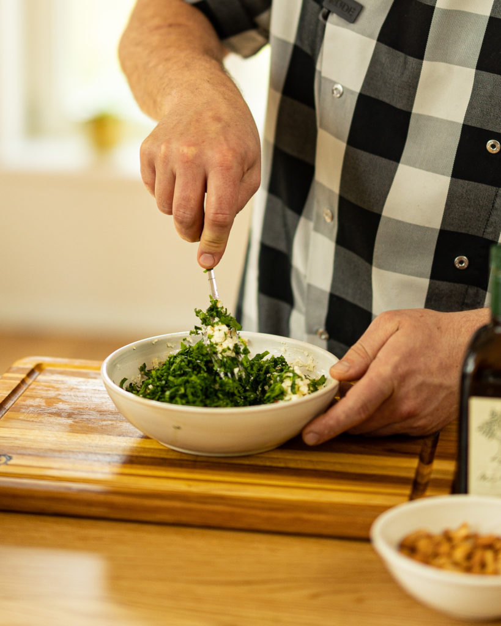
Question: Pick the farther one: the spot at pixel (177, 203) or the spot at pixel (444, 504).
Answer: spot at pixel (177, 203)

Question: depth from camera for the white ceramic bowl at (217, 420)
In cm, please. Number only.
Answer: 86.5

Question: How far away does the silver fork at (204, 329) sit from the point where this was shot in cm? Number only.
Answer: 98.7

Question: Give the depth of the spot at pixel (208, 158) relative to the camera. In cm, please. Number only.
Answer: 98.2

